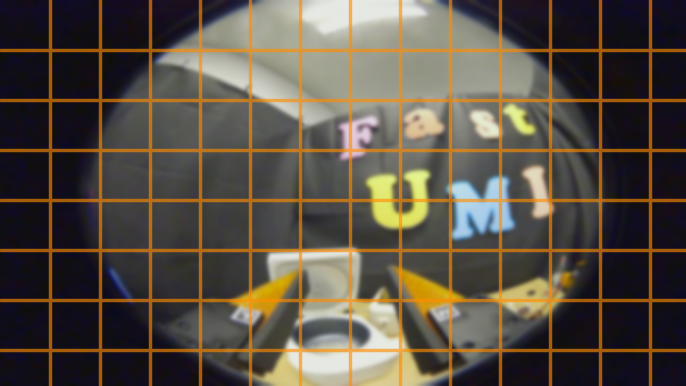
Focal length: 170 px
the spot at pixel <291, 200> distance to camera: 117.6 centimeters
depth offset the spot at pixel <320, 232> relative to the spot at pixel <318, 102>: -147.5 centimeters
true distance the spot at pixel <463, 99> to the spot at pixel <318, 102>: 242.1 centimeters
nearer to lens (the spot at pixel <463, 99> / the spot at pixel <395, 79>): The spot at pixel <463, 99>
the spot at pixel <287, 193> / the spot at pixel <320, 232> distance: 39.3 centimeters
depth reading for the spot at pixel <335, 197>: 105.5 centimeters
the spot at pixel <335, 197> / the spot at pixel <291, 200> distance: 34.5 centimeters
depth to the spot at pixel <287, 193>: 115.1 centimeters
